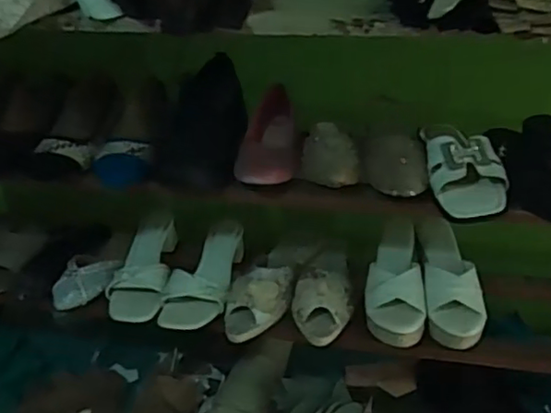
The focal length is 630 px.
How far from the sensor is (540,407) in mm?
999

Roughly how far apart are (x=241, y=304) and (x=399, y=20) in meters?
0.45

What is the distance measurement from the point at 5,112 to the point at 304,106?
18.30 inches

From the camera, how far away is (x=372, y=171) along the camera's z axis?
0.79 metres

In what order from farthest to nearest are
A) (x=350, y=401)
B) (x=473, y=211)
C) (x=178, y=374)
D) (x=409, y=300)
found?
(x=178, y=374)
(x=350, y=401)
(x=409, y=300)
(x=473, y=211)

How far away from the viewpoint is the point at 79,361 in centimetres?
116.9

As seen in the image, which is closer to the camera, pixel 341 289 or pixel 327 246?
pixel 341 289

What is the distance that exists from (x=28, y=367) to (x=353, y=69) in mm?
793

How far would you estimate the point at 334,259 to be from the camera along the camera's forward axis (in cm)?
101.4

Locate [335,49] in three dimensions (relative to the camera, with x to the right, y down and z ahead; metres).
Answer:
(0.100, -0.261, 1.044)

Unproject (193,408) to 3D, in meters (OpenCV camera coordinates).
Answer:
(-0.139, 0.343, 1.066)

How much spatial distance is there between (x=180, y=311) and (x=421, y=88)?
0.52m

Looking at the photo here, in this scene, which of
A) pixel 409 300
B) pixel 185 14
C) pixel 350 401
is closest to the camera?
pixel 185 14

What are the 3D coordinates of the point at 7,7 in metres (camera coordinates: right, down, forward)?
(-0.286, -0.212, 0.674)

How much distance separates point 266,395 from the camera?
1.02m

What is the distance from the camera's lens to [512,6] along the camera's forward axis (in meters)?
0.59

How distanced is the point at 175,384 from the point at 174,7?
0.68m

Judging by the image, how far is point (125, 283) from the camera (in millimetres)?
952

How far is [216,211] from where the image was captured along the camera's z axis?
114.4cm

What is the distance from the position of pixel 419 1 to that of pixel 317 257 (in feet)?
1.58

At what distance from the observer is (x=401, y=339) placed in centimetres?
82.1

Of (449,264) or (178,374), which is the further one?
(178,374)

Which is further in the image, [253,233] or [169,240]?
[253,233]
